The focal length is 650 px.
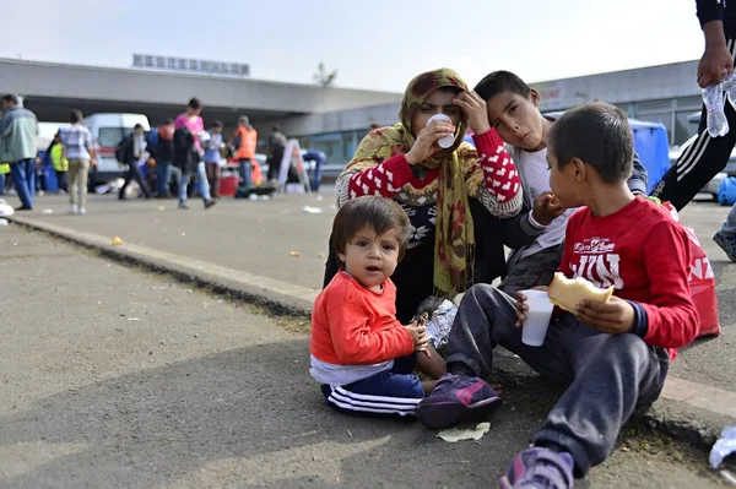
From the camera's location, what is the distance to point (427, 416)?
2152 mm

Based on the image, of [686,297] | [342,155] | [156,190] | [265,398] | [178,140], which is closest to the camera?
[686,297]

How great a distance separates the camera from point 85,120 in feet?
80.9

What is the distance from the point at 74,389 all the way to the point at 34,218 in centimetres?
869

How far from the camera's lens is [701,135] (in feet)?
13.4

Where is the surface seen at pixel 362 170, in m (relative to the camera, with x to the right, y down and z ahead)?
(-0.03, -0.33, 2.97)

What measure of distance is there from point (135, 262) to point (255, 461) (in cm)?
405

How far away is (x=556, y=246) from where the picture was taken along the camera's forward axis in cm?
301

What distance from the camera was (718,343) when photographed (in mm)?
2873

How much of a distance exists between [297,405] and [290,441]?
1.09 feet

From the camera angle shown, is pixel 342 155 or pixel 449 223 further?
pixel 342 155

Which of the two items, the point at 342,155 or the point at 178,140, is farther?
the point at 342,155

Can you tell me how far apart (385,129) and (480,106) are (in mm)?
611

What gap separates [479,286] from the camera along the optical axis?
2.40m

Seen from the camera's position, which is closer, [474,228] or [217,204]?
[474,228]

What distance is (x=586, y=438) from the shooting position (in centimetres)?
169

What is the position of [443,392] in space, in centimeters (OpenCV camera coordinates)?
(25, 49, 217)

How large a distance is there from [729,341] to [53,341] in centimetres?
325

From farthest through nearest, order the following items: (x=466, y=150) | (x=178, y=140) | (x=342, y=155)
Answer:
(x=342, y=155), (x=178, y=140), (x=466, y=150)

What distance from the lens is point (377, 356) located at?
7.63 ft

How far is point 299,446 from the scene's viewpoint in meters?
2.11

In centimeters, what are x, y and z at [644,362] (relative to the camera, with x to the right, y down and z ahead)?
(79, 34, 187)

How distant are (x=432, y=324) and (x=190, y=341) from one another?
1.26 meters
